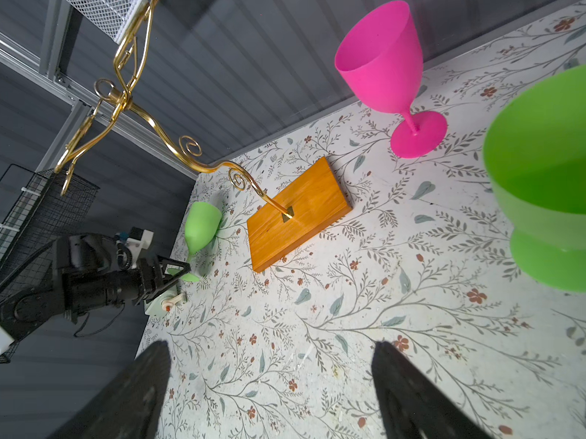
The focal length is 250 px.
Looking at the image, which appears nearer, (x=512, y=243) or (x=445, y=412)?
(x=445, y=412)

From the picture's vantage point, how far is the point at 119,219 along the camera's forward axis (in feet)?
2.346

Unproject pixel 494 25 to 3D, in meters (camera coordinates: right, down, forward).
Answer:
(0.297, -0.271, 0.391)

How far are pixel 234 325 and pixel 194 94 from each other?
522mm

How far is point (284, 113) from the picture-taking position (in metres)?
0.614

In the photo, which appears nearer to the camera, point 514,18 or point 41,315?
point 41,315

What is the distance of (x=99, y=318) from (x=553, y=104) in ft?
3.017

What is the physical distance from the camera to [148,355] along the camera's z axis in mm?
80

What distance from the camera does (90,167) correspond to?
668 mm

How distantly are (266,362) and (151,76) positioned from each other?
0.642 meters

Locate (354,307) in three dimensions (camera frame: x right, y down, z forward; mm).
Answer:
(80, 110, 344)

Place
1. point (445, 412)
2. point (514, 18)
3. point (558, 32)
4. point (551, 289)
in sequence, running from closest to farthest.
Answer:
point (445, 412), point (551, 289), point (558, 32), point (514, 18)

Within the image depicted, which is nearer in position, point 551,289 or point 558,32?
point 551,289

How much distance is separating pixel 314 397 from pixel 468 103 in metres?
0.423

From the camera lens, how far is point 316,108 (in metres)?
0.586

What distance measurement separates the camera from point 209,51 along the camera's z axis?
0.490 m

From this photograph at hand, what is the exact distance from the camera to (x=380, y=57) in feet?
0.827

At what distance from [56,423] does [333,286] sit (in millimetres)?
778

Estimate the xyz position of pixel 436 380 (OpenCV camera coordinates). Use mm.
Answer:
(143, 152, 268)

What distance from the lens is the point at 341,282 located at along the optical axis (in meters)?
0.368

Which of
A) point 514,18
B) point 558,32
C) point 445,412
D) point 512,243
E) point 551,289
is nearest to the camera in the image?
point 445,412

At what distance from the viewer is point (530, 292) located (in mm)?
251

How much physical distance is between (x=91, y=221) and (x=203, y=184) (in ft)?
1.093
